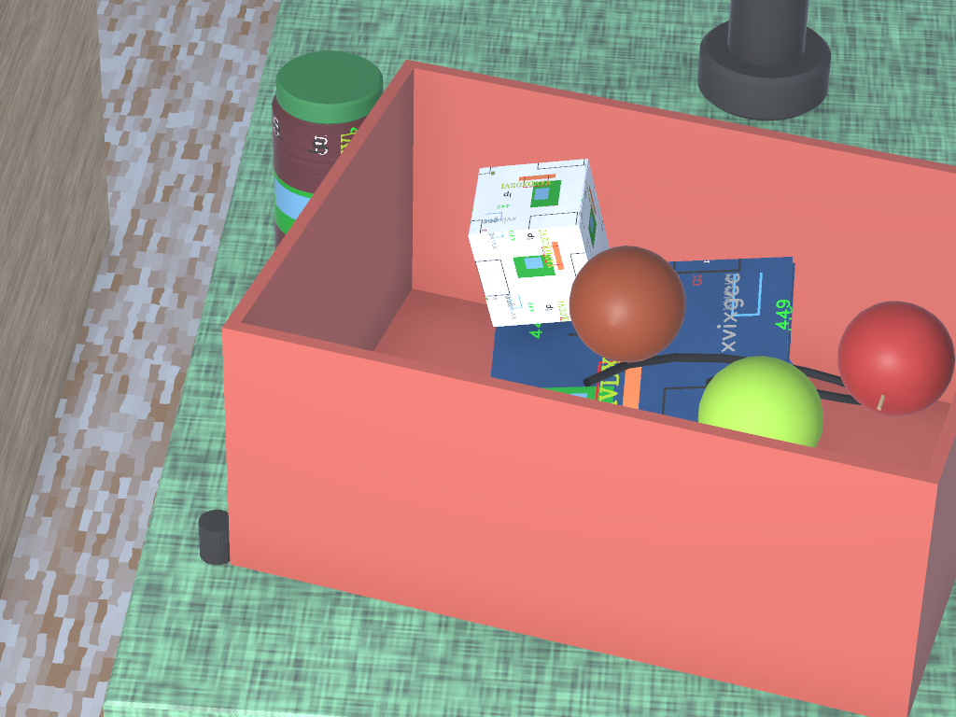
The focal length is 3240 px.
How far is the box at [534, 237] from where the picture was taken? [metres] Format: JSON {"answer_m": 1.91}
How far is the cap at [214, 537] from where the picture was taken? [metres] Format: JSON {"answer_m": 1.87}
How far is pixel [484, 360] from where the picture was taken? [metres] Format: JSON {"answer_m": 2.04}
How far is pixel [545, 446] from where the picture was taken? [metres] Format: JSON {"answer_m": 1.75}
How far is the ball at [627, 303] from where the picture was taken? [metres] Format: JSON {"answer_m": 1.82}
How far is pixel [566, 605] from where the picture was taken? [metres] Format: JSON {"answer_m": 1.81}
